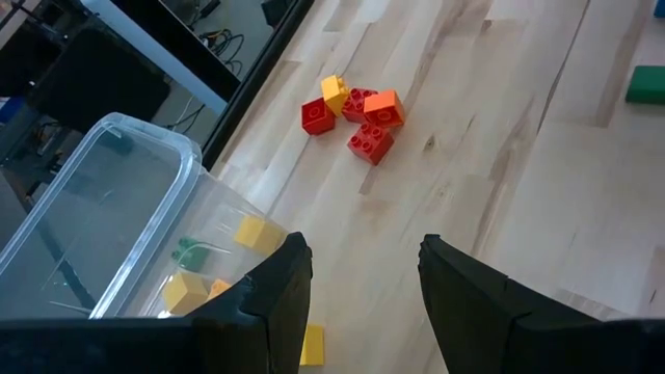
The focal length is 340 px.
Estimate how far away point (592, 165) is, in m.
0.248
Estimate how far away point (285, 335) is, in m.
0.073
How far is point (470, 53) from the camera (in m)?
0.341
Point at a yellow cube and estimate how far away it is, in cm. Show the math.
Pixel: (260, 235)
Opposite edges: (253, 248), (266, 221)
Apparent span = √((266 − 253)² + (248 − 221)²) = 30 px
True span ≈ 2.9 cm
Distance = focal length × true span ÷ apparent span = 340 × 2.9 ÷ 30 = 32.9 cm
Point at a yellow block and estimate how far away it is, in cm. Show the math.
Pixel: (334, 87)
Opposite edges: (327, 77), (342, 107)
Apparent span = √((342 − 327)² + (107 − 77)²) = 34 px
True span ≈ 3.9 cm
Distance = focal length × true span ÷ apparent span = 340 × 3.9 ÷ 34 = 39.0 cm
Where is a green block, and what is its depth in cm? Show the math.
Pixel: (647, 82)
Opposite edges: (645, 103), (646, 66)
Apparent span = √((646 − 645)² + (103 − 66)²) = 37 px
True span ≈ 2.8 cm
Distance = focal length × true span ÷ apparent span = 340 × 2.8 ÷ 37 = 25.7 cm
